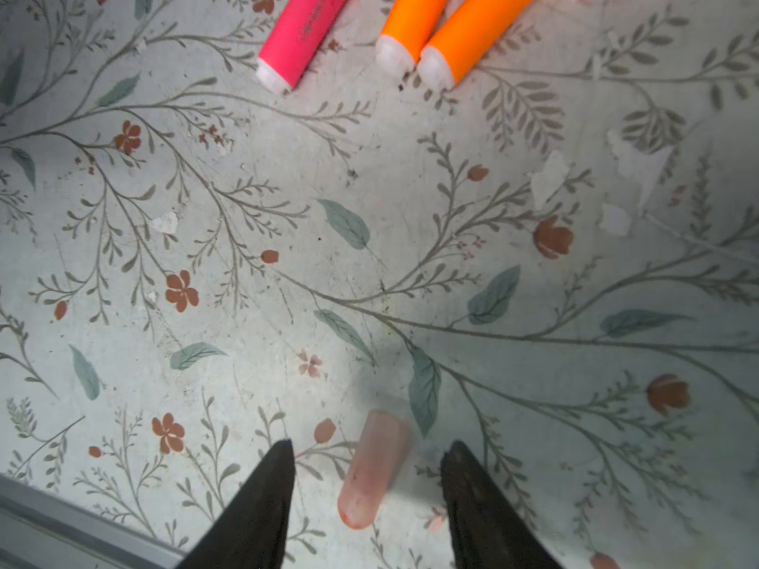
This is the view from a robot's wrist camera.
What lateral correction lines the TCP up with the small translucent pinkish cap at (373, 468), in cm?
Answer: Right: 0.2 cm.
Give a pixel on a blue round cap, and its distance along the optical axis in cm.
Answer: Blue round cap not found.
